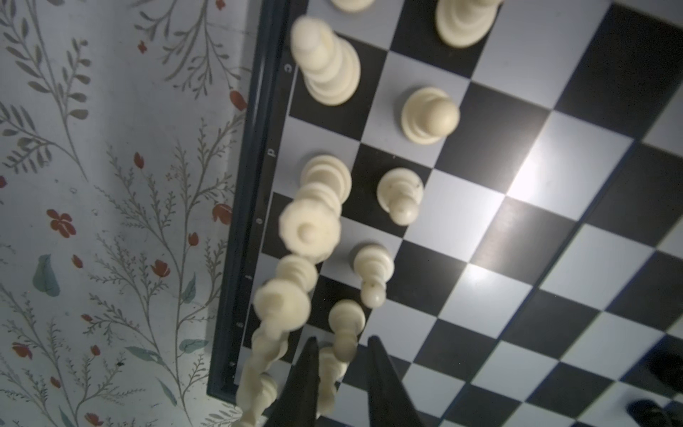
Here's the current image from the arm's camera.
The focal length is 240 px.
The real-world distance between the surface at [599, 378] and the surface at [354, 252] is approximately 12 cm.
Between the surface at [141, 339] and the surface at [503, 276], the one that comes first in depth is the surface at [503, 276].
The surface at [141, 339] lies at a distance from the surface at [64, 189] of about 10 cm.
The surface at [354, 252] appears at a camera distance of 10 cm.
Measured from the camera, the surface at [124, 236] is 14 cm away.
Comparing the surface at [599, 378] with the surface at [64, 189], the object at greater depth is the surface at [64, 189].
